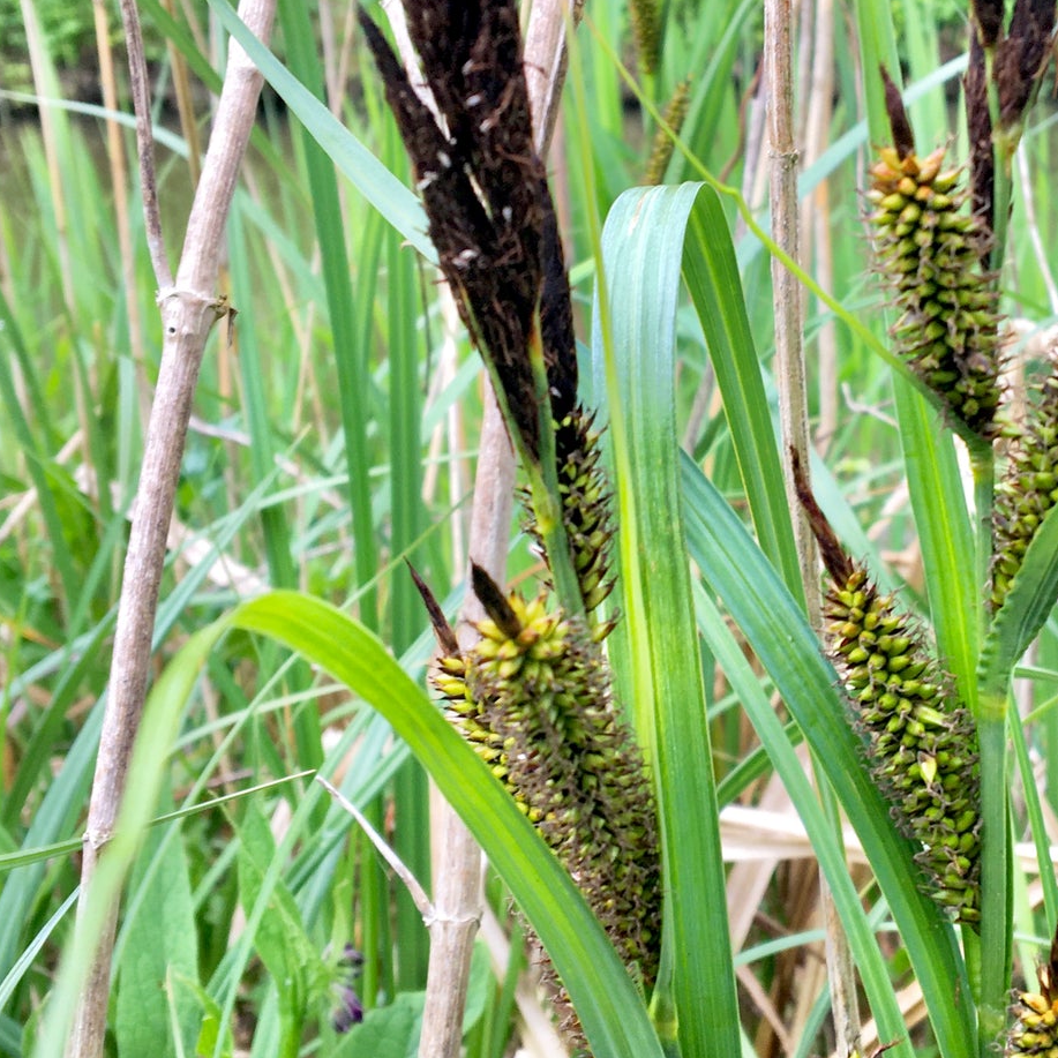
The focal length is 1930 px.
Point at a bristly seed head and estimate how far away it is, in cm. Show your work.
Position in the image: (561, 756)
Opposite edges: (472, 569), (654, 978)
Apparent size = sqrt((654 - 472)^2 + (978 - 569)^2) = 448 px
Actual size ≈ 4.1 cm
Distance = focal length * actual size / apparent size = 1930 * 4.1 / 448 = 17.7 cm
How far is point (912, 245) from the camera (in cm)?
17.1
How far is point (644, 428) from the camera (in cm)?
19.1
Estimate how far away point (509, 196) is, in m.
0.16
